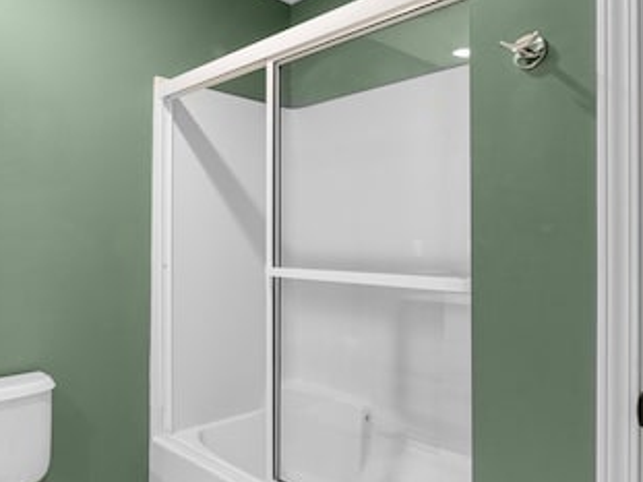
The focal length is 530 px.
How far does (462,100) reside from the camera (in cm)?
161

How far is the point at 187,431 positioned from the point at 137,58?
1619mm

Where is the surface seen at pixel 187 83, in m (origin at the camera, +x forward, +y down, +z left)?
(2.14, -0.65, 0.56)

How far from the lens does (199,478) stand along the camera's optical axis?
203 cm

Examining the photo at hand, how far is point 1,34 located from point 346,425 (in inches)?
74.3

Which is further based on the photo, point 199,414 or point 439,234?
point 199,414

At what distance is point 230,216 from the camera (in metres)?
2.45

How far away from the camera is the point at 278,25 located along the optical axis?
2817 mm

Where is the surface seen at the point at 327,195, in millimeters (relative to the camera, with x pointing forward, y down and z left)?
(1921, -165, -13)

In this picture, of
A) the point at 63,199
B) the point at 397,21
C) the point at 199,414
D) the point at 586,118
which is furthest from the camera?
the point at 199,414

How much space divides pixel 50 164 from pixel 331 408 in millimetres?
1409

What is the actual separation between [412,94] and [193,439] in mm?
1645

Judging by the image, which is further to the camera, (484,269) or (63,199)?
(63,199)

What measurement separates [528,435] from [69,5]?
6.92 feet

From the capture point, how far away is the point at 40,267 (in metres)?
1.94

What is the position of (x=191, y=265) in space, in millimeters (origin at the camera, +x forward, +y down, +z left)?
(2367, 109, 596)

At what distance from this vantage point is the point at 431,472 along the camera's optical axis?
175cm

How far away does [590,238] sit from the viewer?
0.96 meters

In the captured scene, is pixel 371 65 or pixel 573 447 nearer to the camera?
pixel 573 447

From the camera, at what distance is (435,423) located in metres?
1.83

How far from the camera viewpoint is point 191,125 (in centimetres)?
235

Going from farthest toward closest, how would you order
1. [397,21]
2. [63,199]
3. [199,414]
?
[199,414]
[63,199]
[397,21]

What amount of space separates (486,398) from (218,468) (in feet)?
4.22
